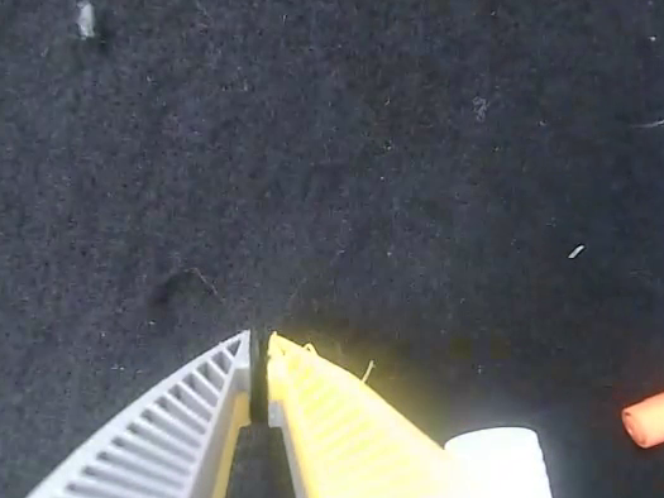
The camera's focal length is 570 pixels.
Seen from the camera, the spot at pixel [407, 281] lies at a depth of 0.135 meters.
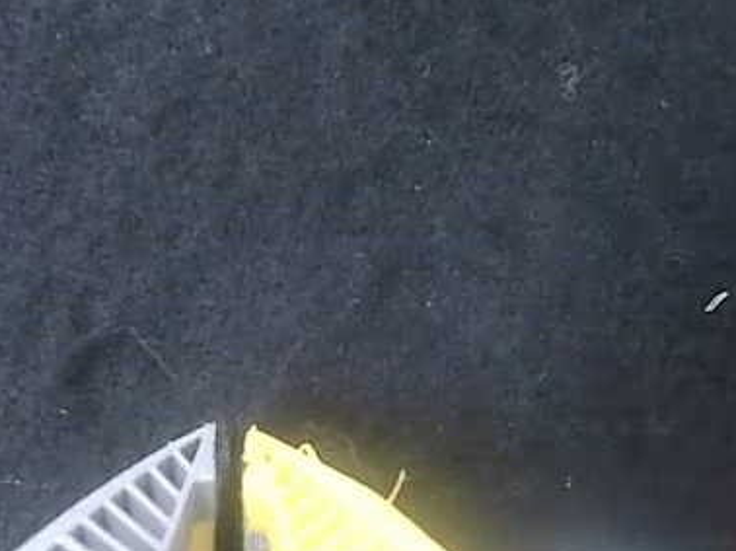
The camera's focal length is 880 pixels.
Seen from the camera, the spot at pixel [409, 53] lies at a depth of 0.141 meters.
